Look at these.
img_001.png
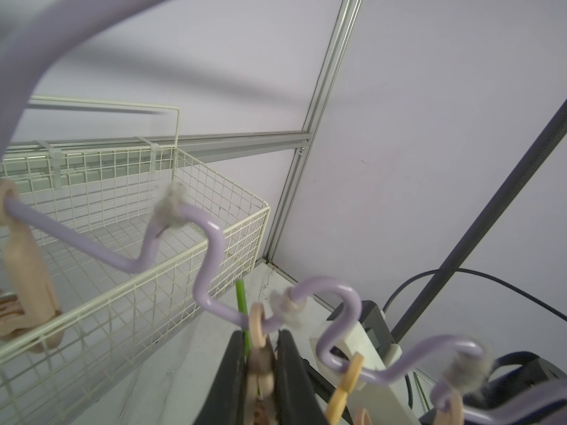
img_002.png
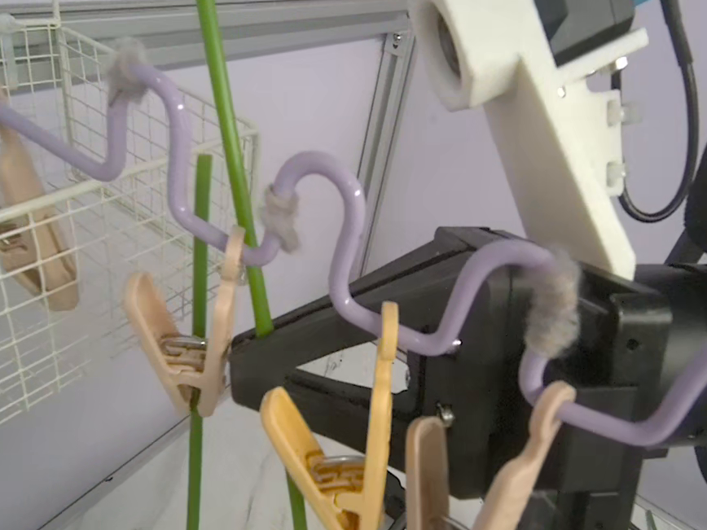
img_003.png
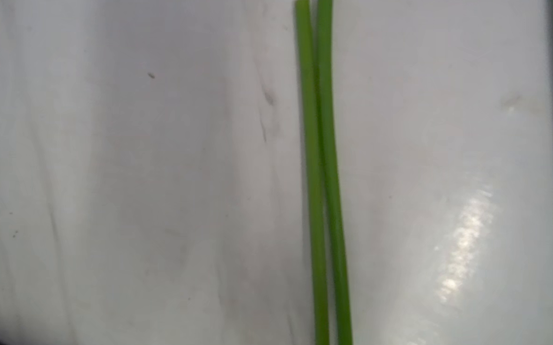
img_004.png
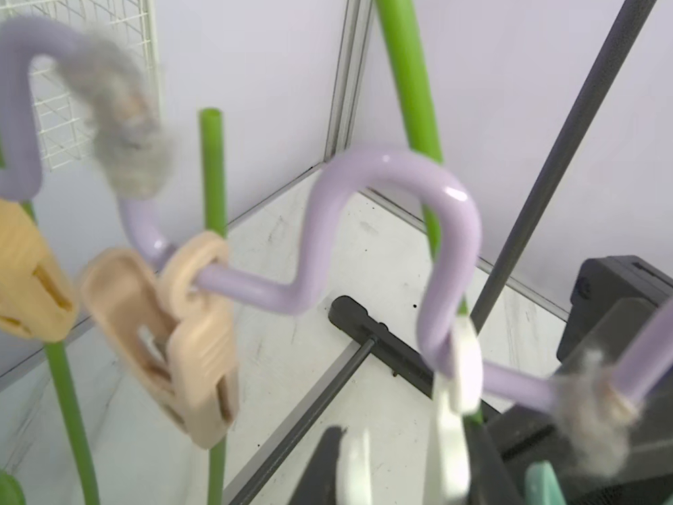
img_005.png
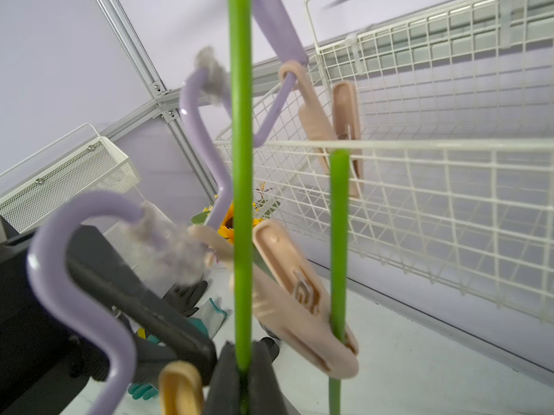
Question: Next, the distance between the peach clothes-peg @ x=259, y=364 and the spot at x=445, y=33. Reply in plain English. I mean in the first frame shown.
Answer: 63.6 centimeters or so.

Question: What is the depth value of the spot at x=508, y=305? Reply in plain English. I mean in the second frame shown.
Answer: It's roughly 14.2 centimeters from the lens.

